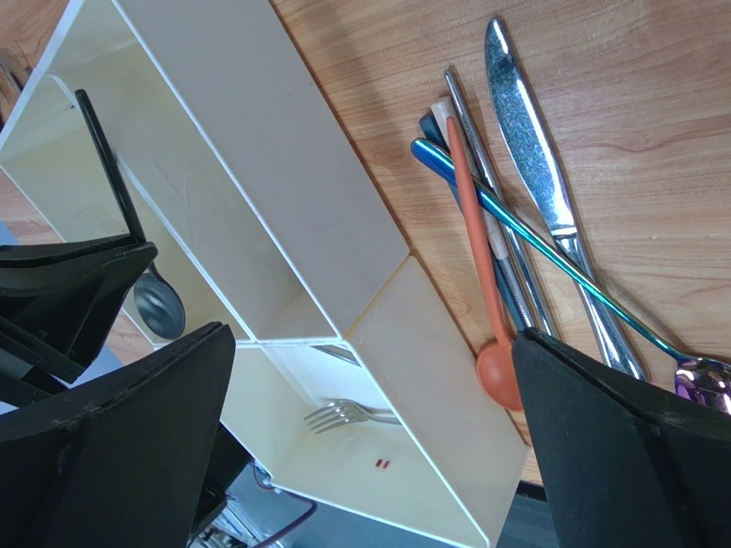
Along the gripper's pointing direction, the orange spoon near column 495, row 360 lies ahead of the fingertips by 2.2in.
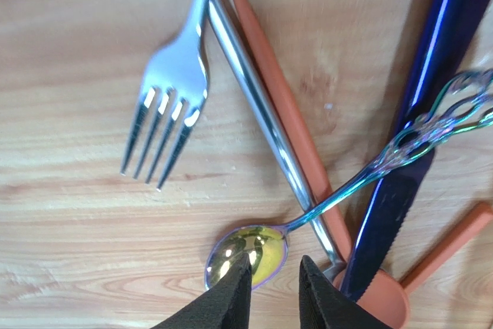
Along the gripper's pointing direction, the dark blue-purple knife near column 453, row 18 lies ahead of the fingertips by 1.5in.
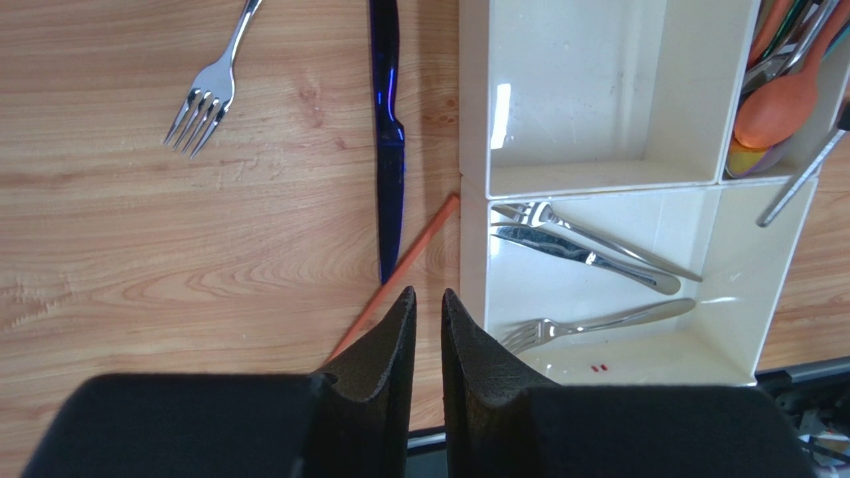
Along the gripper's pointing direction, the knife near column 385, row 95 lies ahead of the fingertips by 6.7in.
